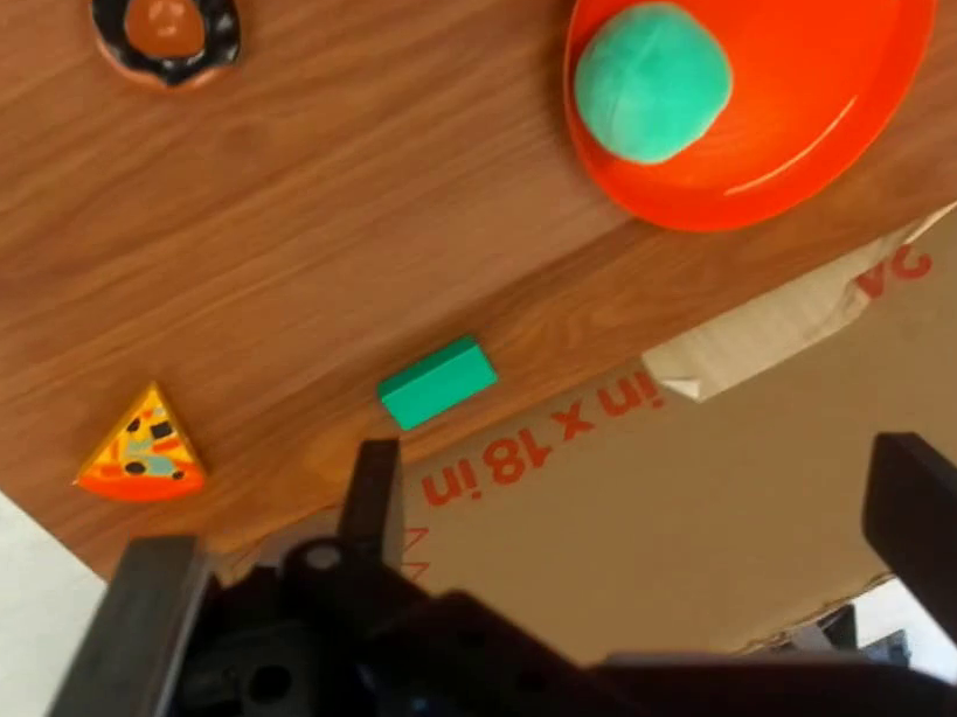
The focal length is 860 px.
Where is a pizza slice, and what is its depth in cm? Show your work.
Location: (145, 454)
Edge pixels: (112, 432), (187, 493)
Span in pixels = sqrt((187 - 112)^2 + (493 - 432)^2) = 97 px
Actual span: about 5.1 cm
Depth = focal length * actual span / span in pixels = 860 * 5.1 / 97 = 45.2 cm
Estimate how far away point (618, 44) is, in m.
0.35
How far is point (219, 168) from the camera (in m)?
0.38
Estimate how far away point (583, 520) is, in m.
0.47
